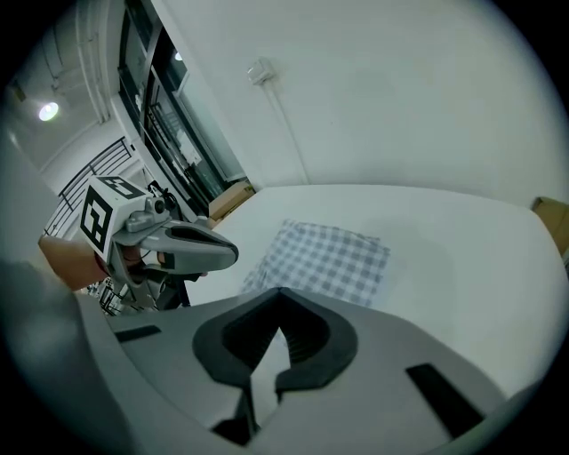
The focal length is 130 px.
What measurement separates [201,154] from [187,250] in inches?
67.35

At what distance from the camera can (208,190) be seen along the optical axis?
7.041 ft

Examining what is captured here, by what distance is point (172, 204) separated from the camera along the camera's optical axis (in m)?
0.90

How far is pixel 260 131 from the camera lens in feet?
1.79

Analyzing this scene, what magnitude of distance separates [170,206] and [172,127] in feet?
4.99

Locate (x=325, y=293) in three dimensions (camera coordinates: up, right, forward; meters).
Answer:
(-0.104, 0.065, 0.180)

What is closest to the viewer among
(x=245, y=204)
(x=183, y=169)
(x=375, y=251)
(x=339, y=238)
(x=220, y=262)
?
(x=220, y=262)

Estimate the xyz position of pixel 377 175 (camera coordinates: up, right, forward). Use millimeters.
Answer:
(174, 346, 412)

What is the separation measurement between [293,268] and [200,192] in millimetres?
2501

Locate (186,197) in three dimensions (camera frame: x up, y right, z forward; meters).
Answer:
(0.689, -2.546, 3.127)

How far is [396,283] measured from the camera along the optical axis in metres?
0.16

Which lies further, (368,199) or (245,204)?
(245,204)

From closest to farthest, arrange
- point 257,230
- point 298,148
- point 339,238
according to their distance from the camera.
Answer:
point 339,238, point 257,230, point 298,148

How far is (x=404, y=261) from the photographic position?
0.18 metres

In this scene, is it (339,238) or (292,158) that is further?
(292,158)

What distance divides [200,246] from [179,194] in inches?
161.81

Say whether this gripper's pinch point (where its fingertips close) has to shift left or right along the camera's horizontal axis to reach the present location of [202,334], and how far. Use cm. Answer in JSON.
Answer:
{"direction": "left", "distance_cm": 2.5}

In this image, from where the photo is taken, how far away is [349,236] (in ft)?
0.70

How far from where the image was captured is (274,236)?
0.38 meters

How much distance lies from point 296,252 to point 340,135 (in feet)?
1.41

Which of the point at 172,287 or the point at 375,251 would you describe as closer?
the point at 375,251

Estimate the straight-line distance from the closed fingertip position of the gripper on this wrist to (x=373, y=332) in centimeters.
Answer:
8.1

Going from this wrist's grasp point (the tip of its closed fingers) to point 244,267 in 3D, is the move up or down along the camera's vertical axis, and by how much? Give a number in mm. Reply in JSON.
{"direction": "down", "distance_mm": 60}

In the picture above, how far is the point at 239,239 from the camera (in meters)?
0.45

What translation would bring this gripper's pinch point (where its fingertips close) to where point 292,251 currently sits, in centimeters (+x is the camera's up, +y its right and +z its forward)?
(-0.3, 2.7, 15.4)

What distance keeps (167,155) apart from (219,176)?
5.811 feet

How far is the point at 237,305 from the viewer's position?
0.07 meters
